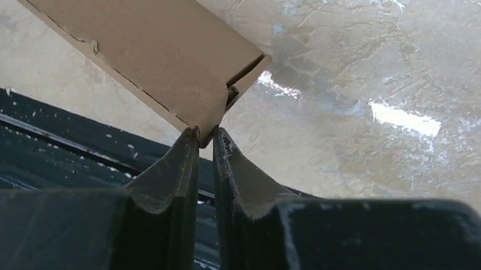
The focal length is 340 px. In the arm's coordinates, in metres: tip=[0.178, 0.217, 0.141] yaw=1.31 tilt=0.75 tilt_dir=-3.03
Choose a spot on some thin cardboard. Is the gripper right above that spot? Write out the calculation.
Thin cardboard: pixel (171, 52)
Where the gripper would land: (206, 133)
Gap right in the image: about -0.022 m
Gap up in the image: about 0.033 m
Image right, in the arm's axes = (cos(yaw), sin(yaw)) = (cos(1.31), sin(1.31)) = (0.258, 0.966)
Image up, in the arm's axes = (-sin(yaw), cos(yaw)) = (-0.966, 0.258)
Move = gap right * image right + gap up * image up = -0.022 * (0.258, 0.966) + 0.033 * (-0.966, 0.258) = (-0.038, -0.013) m
Target = tip + move = (0.178, 0.217) + (-0.038, -0.013) = (0.140, 0.204) m
Distance to move = sqrt((-0.038)^2 + (-0.013)^2) = 0.040 m
Lined up (within 0.02 m)? 0.040 >= 0.02, so no
